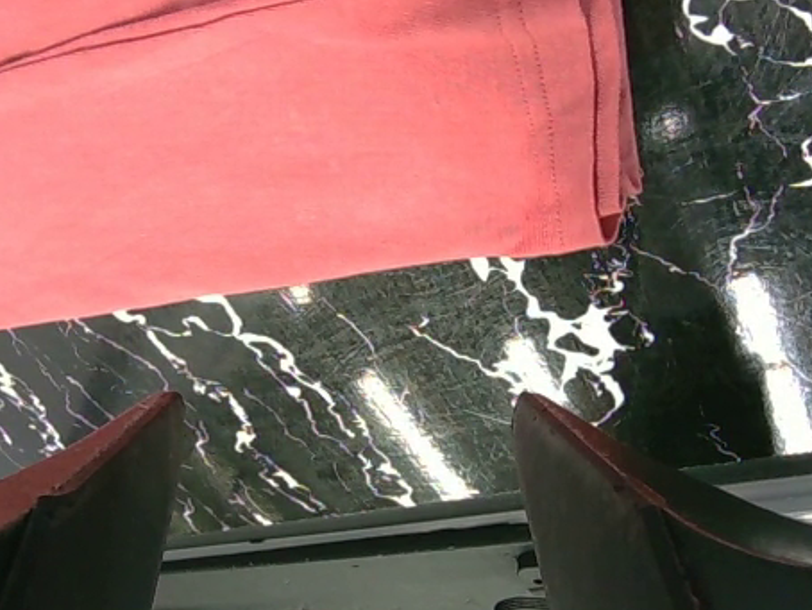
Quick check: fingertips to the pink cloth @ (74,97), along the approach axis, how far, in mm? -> 144 millimeters
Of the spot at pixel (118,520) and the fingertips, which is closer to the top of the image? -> the fingertips
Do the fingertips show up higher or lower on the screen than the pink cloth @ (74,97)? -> lower
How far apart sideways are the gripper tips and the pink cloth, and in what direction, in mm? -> 100 millimeters to the left
